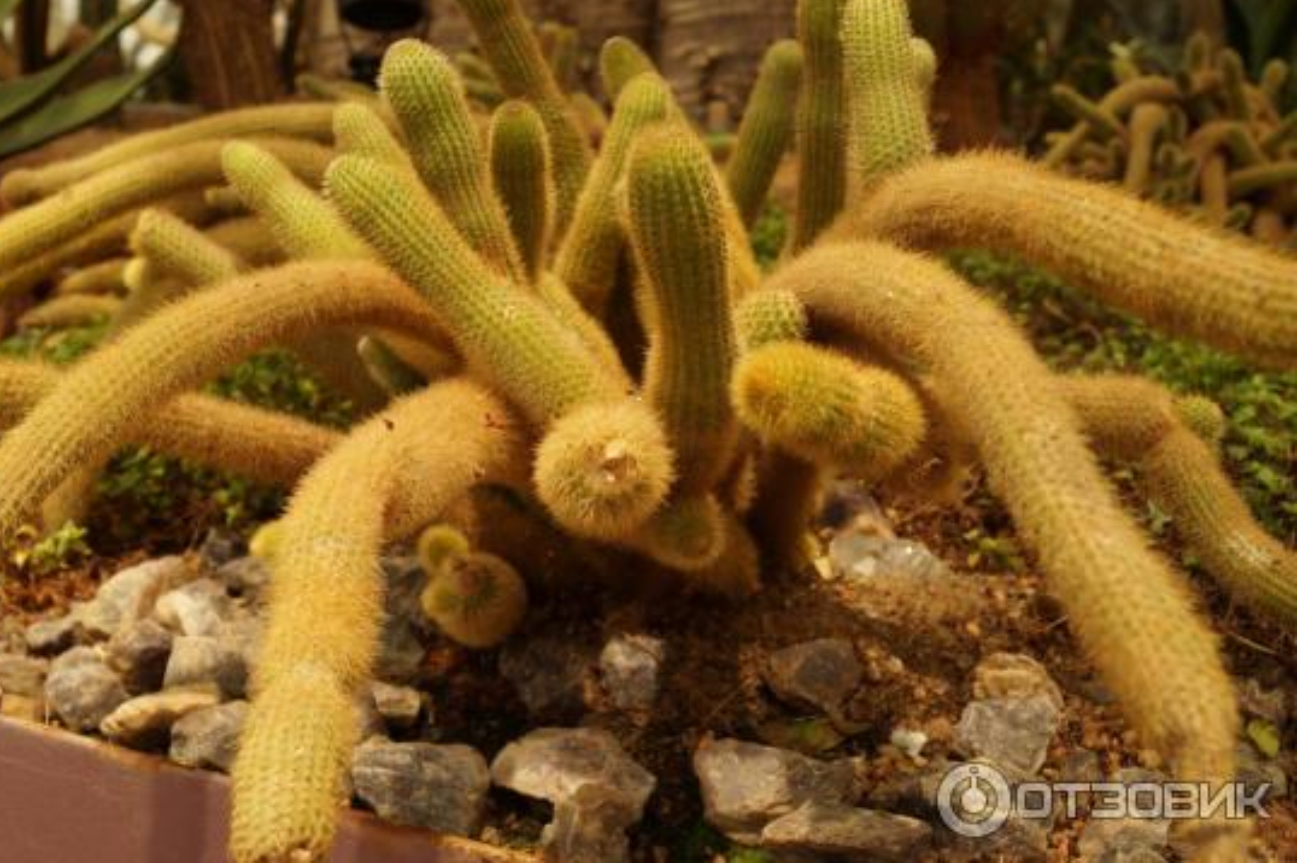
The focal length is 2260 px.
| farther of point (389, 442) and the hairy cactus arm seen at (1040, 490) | point (389, 442) |
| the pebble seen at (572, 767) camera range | 91.9 cm |
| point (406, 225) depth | 92.1 cm |
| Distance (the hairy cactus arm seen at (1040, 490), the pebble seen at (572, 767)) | 25.9 cm |
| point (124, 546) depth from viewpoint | 121.9 cm |
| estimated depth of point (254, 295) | 93.5 cm |
